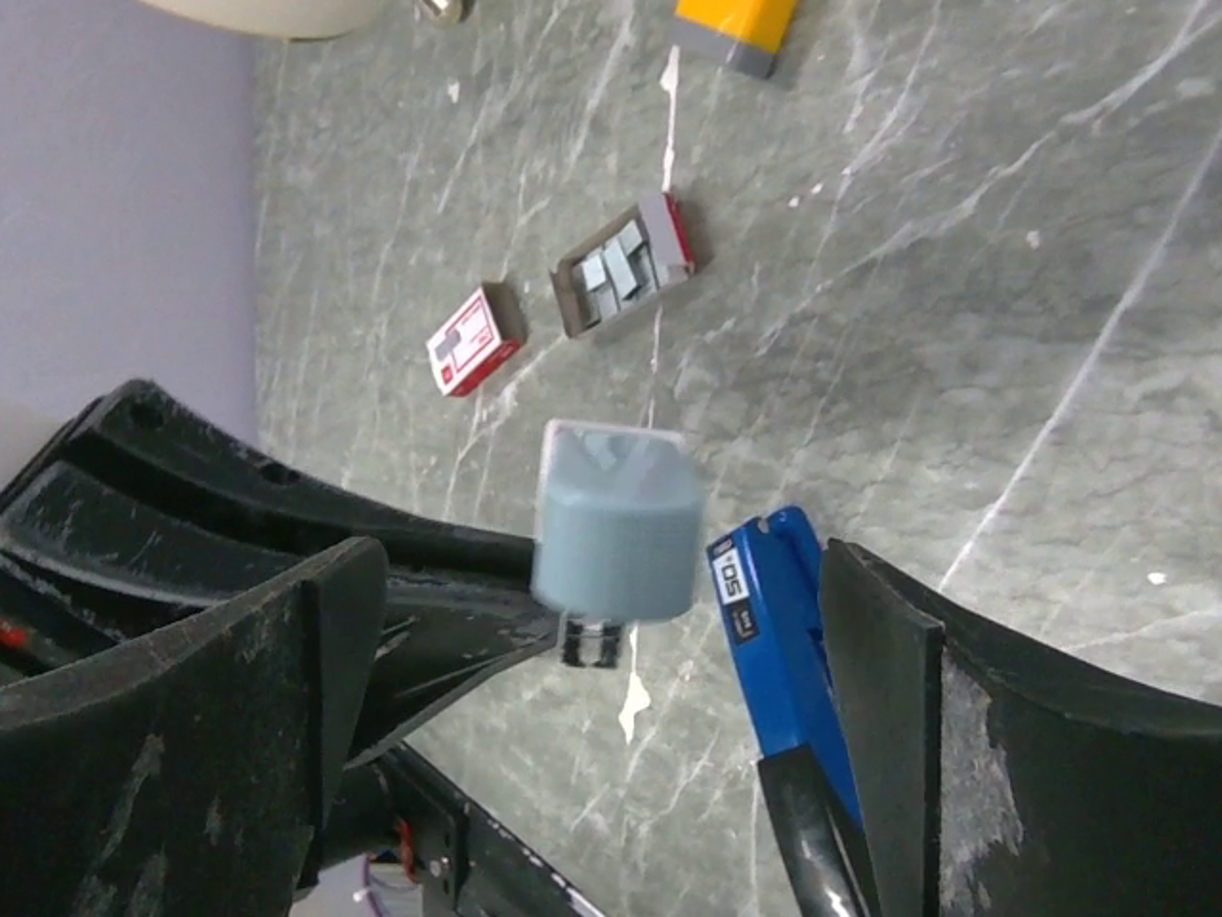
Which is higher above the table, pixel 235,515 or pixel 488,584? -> Pixel 235,515.
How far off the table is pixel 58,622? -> 24.3 centimetres.
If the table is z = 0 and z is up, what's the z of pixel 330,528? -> 18.9 centimetres.
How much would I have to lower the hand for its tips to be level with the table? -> 17.5 centimetres.
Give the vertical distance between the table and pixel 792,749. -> 5.1 centimetres.
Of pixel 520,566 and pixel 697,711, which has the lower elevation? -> Pixel 697,711.
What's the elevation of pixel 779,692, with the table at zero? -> 4.7 centimetres.
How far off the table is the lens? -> 27.2 centimetres.
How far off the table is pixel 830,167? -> 0.0 centimetres.
